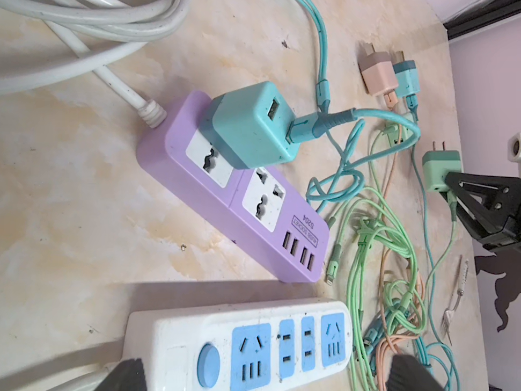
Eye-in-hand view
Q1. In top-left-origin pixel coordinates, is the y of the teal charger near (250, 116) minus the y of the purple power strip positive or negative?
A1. Negative.

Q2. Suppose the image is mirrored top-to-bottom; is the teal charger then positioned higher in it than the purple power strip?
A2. No.

